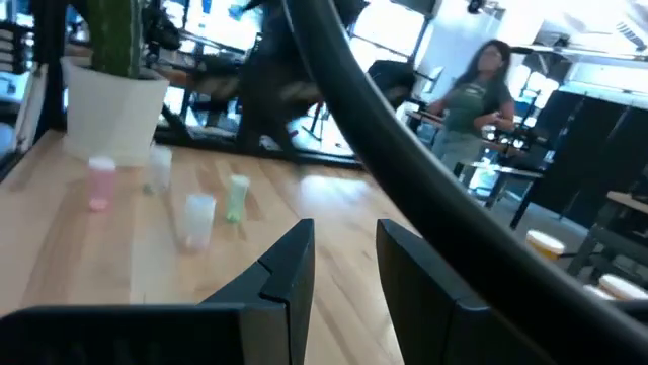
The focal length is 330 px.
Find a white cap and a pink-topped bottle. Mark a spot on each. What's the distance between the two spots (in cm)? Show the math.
White cap: pixel (615, 285), depth ~ 35.4 cm
Pink-topped bottle: pixel (102, 166), depth ~ 37.6 cm
Gap across the image ~ 58.3 cm
Depth gap = 37.6 - 35.4 = 2.2 cm
Distance = sqrt(gap across the image**2 + depth gap**2) = sqrt(58.3**2 + 2.2**2) = 58.3 cm
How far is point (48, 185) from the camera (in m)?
0.412
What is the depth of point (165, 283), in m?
0.323
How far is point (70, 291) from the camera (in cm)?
28.0
